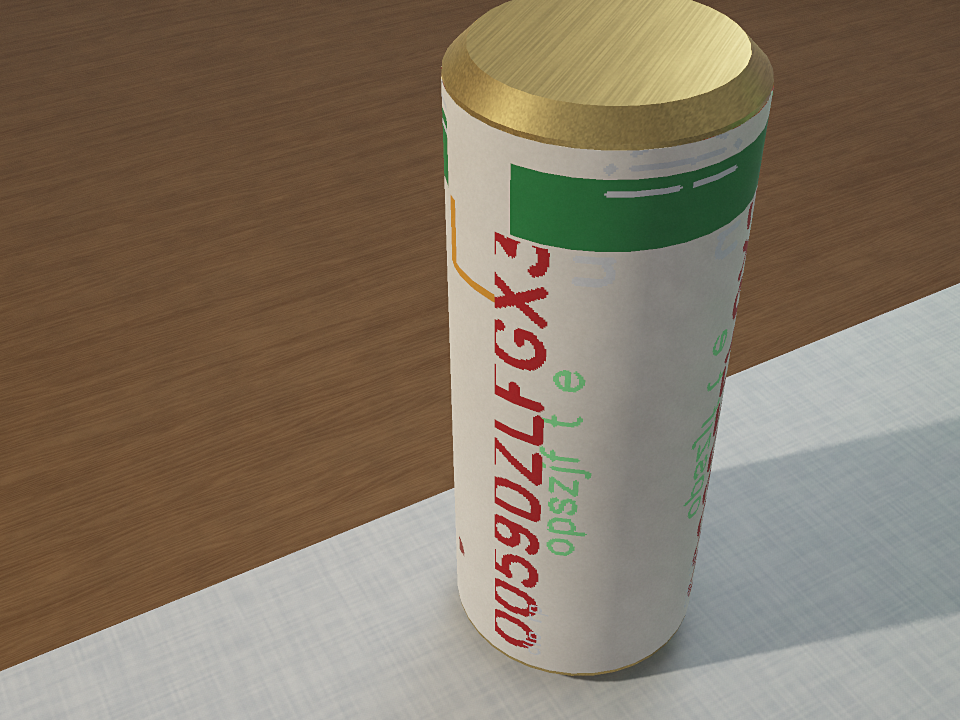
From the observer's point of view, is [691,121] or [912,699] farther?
[912,699]

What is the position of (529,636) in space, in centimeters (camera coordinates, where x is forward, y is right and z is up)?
(24.0, 1.0, -5.7)

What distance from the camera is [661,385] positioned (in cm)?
19.7

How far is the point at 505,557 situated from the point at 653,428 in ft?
0.150

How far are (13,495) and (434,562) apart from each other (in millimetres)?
1429

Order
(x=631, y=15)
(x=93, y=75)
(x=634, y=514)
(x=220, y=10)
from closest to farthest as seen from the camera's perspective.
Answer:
(x=631, y=15)
(x=634, y=514)
(x=93, y=75)
(x=220, y=10)

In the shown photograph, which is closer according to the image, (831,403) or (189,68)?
(831,403)

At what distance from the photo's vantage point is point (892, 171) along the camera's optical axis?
2202 mm

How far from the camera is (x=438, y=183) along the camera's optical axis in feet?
7.162

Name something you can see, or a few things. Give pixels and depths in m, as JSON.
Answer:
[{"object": "can", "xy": [592, 311], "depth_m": 0.184}]

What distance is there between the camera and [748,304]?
73.88 inches

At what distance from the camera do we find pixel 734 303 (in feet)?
0.660

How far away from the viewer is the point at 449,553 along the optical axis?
0.909 ft

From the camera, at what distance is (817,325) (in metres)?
1.832

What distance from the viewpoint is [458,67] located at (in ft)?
0.592

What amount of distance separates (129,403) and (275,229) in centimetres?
49.2

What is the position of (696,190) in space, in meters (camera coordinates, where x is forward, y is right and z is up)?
(0.173, 0.032, 0.025)

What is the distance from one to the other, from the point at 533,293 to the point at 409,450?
4.734 feet
